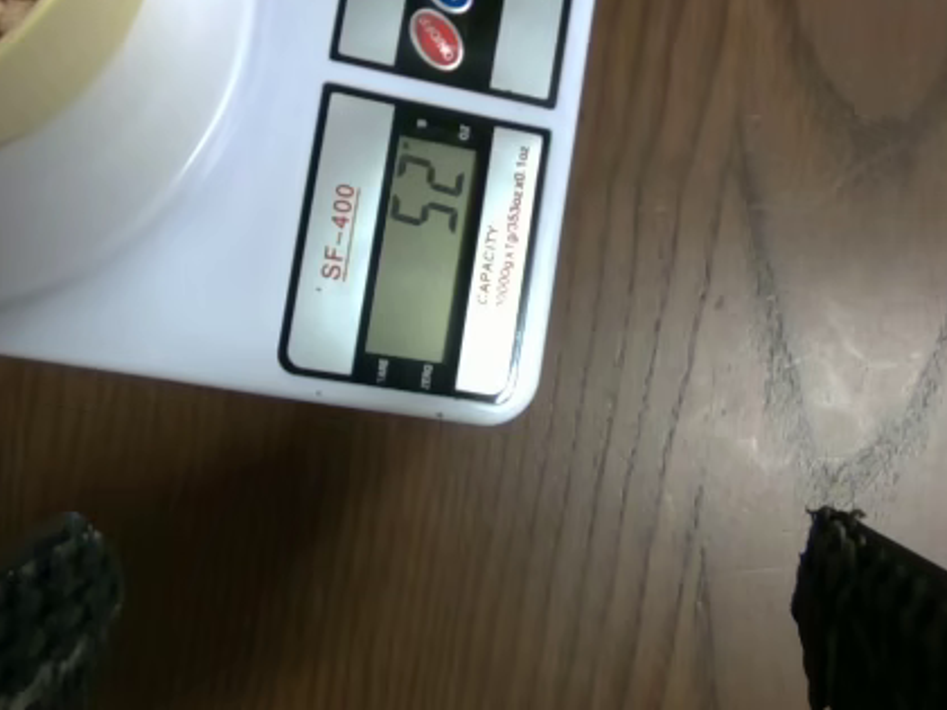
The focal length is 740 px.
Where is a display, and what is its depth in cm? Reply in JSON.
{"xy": [436, 181], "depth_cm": 17.6}
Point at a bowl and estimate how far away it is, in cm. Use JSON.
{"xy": [43, 59], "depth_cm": 11.8}
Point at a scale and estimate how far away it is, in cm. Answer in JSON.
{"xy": [269, 226], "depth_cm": 16.7}
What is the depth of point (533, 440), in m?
0.194
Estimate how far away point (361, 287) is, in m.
0.171
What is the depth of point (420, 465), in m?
0.191
